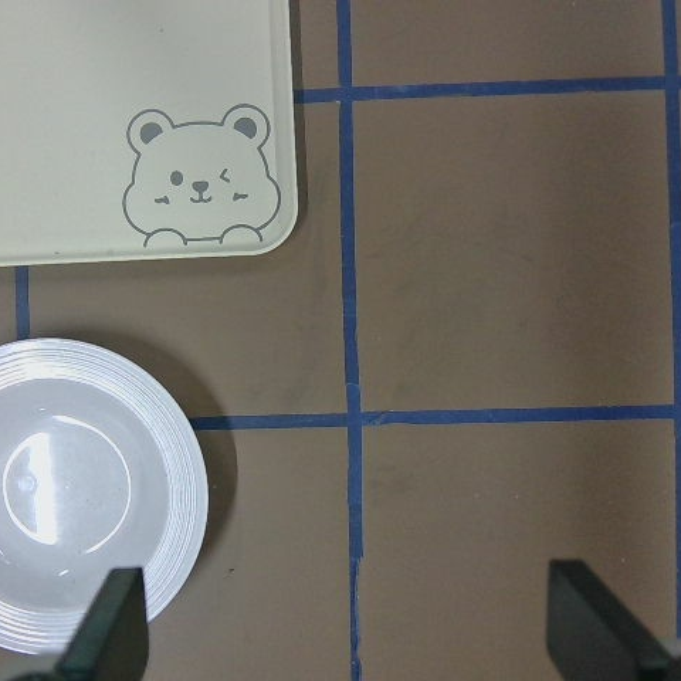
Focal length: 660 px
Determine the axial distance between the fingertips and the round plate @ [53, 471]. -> 31.8 centimeters.
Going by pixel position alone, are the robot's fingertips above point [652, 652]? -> Yes.
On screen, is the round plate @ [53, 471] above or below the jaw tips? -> Above.
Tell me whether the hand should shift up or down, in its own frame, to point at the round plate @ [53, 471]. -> Down.
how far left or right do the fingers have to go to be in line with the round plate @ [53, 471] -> 19.0 centimeters to the left.
